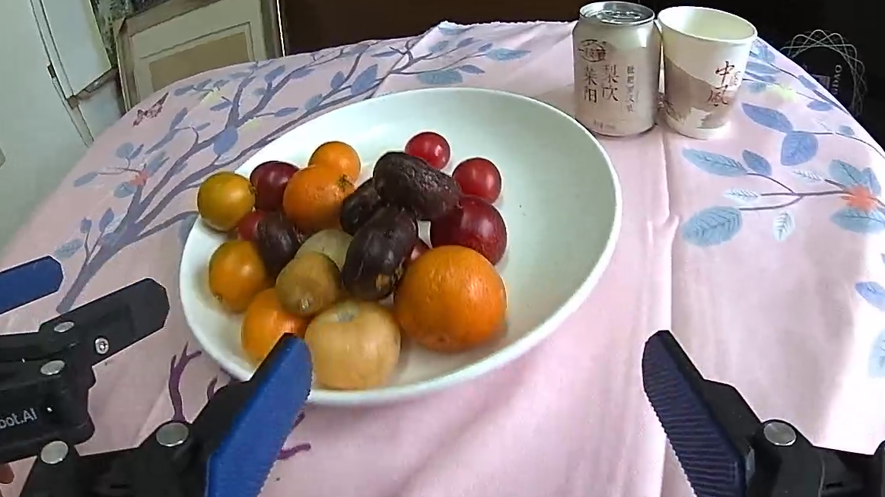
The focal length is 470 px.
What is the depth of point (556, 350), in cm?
20.6
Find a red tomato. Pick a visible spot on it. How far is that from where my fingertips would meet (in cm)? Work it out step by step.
Where the fingertips would meet: at (482, 341), depth ≈ 12.9 cm
Red tomato: at (477, 175), depth ≈ 26.7 cm
Ahead = object depth - fingertip depth = 26.7 - 12.9 = 13.8 cm
Right of the fingertips ≈ -0.1 cm
Down from the fingertips ≈ -5.7 cm
Distance = sqrt(ahead^2 + right^2 + down^2) = sqrt(13.8^2 + (-0.1)^2 + (-5.7)^2) = 14.9 cm
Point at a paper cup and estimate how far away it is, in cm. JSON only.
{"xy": [705, 45], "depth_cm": 26.3}
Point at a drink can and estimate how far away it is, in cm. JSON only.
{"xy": [617, 42], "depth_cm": 28.7}
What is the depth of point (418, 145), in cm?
30.2
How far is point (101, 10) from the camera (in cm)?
102.9
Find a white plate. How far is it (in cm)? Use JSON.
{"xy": [558, 203], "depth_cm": 26.7}
